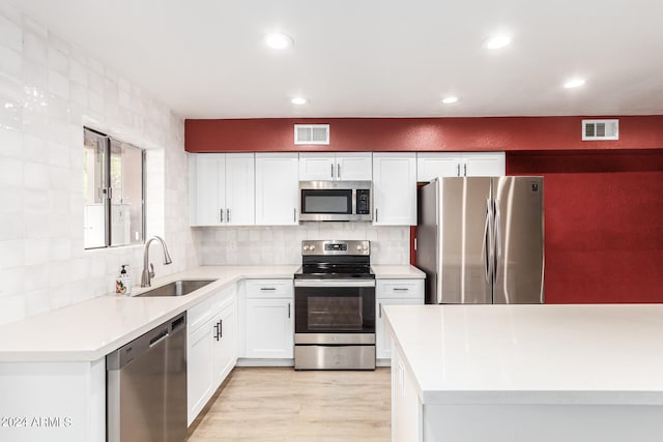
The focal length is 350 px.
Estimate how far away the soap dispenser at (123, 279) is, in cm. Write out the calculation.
Edges: (123, 264), (123, 295)
Real span ~ 20.1 cm
Span in pixels = 295 - 264 = 31 px
Depth = focal length * real span / span in pixels = 350 * 20.1 / 31 = 226.9 cm
